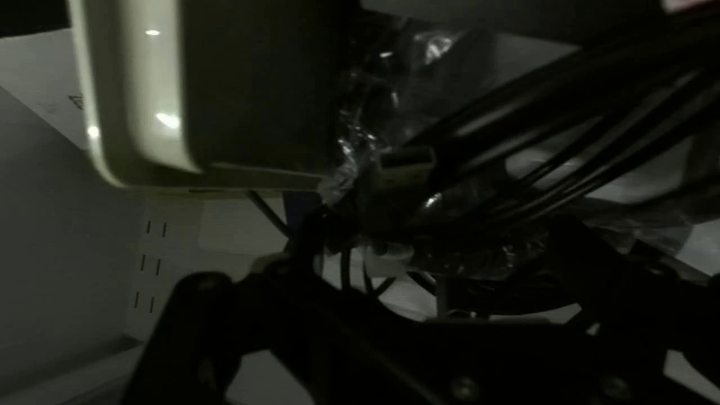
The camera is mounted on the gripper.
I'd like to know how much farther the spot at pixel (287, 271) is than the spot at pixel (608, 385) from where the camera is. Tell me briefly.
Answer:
Around 4.1 cm deeper.
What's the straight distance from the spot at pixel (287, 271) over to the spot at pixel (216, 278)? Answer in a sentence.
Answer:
That's roughly 1.8 cm.
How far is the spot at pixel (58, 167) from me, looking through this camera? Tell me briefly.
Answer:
Approximately 35.1 cm.
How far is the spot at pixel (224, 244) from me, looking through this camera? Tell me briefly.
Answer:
Estimated at 40.7 cm.
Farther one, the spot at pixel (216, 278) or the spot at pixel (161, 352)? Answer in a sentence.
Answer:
The spot at pixel (216, 278) lies farther out.
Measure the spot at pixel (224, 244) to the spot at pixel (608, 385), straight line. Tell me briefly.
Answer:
Roughly 38.2 cm.
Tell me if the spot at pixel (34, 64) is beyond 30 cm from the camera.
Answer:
No.
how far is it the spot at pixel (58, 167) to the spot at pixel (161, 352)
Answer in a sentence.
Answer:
The distance is about 35.2 cm.
